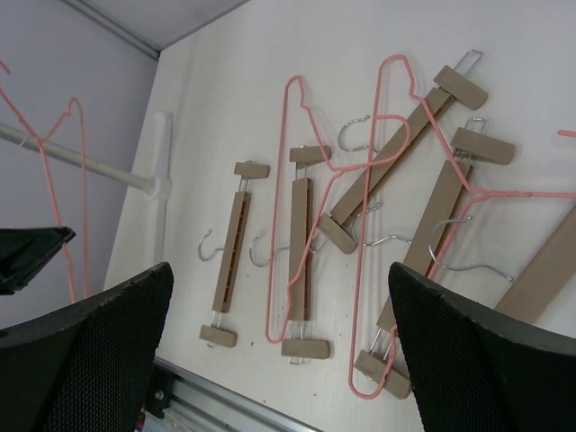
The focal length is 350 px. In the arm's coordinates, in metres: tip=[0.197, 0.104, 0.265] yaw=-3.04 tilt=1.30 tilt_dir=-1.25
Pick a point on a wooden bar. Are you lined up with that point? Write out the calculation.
Wooden bar: at (551, 269)
Spot straight below the gripper: (447, 312)
Offset right in the picture: about 0.089 m
Offset up in the picture: about 0.027 m
Picture right, in the arm's axes = (cos(yaw), sin(yaw)) = (cos(-3.04), sin(-3.04)) = (-0.995, -0.101)
Picture up, in the arm's axes = (-sin(yaw), cos(yaw)) = (0.101, -0.995)
Move = offset right * picture right + offset up * picture up = 0.089 * (-0.995, -0.101) + 0.027 * (0.101, -0.995) = (-0.086, -0.036) m
Target = tip + move = (0.197, 0.104) + (-0.086, -0.036) = (0.111, 0.068) m
Distance to move = sqrt((-0.086)^2 + (-0.036)^2) = 0.093 m
Lined up (within 0.02 m)? 0.093 >= 0.02, so no
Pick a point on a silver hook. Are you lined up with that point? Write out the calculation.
Silver hook: at (469, 218)
Spot straight below the gripper: (447, 312)
Offset right in the picture: about 0.038 m
Offset up in the picture: about 0.081 m
Picture right, in the arm's axes = (cos(yaw), sin(yaw)) = (cos(-3.04), sin(-3.04)) = (-0.995, -0.101)
Picture up, in the arm's axes = (-sin(yaw), cos(yaw)) = (0.101, -0.995)
Move = offset right * picture right + offset up * picture up = 0.038 * (-0.995, -0.101) + 0.081 * (0.101, -0.995) = (-0.030, -0.084) m
Target = tip + move = (0.197, 0.104) + (-0.030, -0.084) = (0.167, 0.020) m
Distance to move = sqrt((-0.030)^2 + (-0.084)^2) = 0.089 m
Lined up (within 0.02 m)? 0.089 >= 0.02, so no
